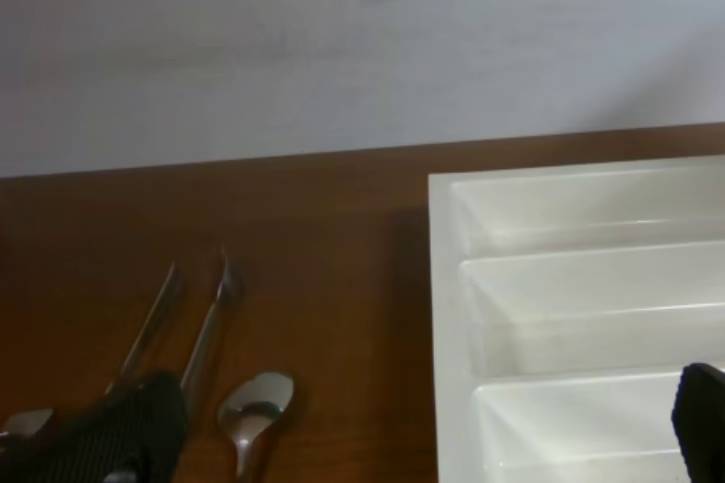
(1) What is the distance that the fingertips are from the spoon at <256, 403>?
Solution: approx. 24.7 centimeters
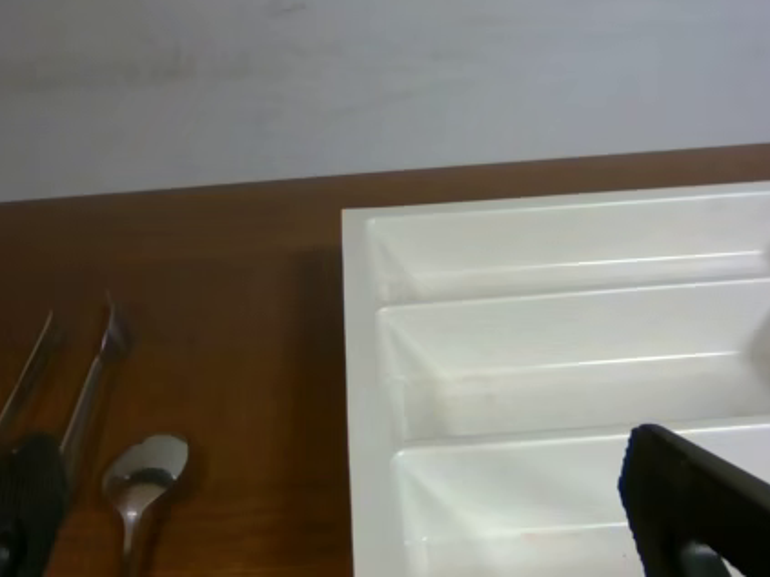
(2) What is the distance that the fingertips are from the spoon at <146, 470>?
Solution: approx. 24.7 centimeters
